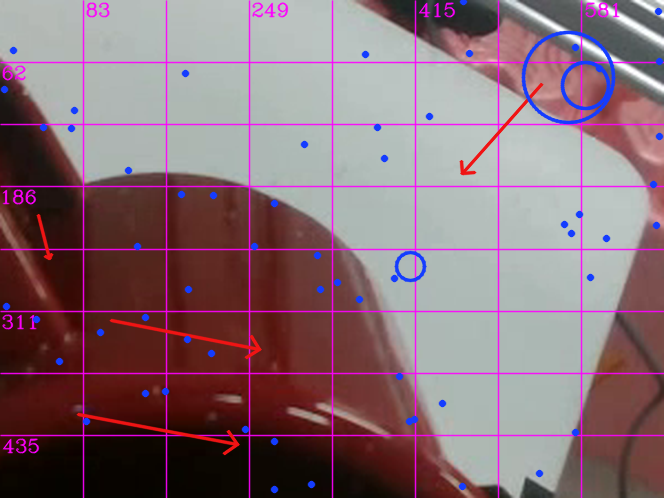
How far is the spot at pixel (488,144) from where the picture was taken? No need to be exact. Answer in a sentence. Its depth is about 66 cm.
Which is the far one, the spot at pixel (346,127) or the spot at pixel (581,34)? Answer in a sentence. The spot at pixel (581,34) is more distant.
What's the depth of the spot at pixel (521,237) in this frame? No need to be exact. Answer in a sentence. The spot at pixel (521,237) sits about 63 cm away.
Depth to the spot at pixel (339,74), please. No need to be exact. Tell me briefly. 65 cm.
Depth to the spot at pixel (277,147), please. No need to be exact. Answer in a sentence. I'd estimate 61 cm.
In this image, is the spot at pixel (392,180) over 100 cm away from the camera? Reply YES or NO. NO
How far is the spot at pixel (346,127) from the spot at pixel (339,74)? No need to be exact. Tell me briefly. Somewhere around 3 cm.
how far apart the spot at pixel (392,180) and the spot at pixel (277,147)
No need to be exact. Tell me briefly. Around 6 cm, point to point.
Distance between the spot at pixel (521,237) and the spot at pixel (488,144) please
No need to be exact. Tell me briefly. ~5 cm
